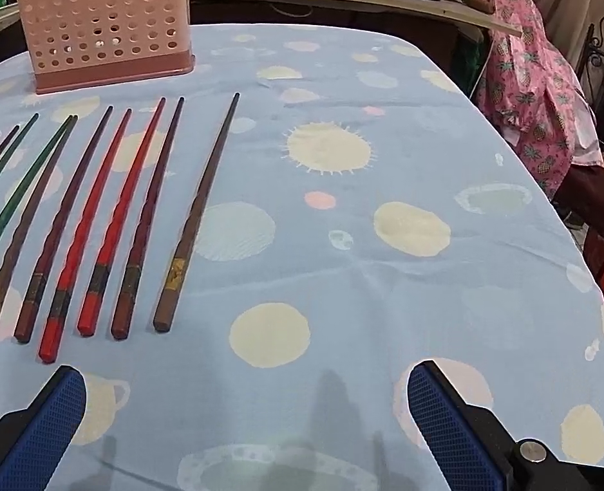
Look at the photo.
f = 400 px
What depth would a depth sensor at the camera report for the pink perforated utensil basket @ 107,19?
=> Somewhere near 12.5 in.
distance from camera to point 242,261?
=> The depth is 8.0 in.
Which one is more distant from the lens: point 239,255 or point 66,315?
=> Looks like point 239,255.
